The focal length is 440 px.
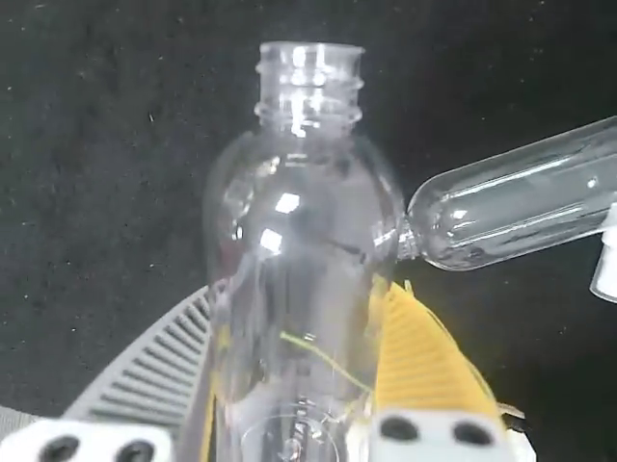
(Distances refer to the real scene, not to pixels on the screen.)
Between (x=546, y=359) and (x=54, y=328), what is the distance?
0.256m

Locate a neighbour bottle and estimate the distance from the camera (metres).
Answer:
[521,203], 0.193 metres

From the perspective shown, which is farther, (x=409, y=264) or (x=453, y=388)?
(x=409, y=264)

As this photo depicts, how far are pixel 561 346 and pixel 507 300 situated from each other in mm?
38

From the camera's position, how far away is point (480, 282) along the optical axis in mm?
210

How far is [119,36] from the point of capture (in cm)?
18.9

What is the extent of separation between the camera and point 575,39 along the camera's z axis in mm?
176

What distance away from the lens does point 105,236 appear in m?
0.218

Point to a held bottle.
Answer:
[300, 192]

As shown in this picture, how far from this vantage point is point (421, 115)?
189mm

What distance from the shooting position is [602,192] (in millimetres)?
189

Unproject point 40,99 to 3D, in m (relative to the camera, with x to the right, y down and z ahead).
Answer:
(-0.117, -0.057, 0.200)

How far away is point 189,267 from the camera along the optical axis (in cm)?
21.9

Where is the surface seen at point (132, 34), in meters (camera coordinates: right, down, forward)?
(-0.071, -0.082, 0.189)

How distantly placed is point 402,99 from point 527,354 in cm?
14.2

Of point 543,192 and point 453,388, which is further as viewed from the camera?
point 543,192

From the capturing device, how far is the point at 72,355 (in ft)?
0.788

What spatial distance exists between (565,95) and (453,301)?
103 millimetres
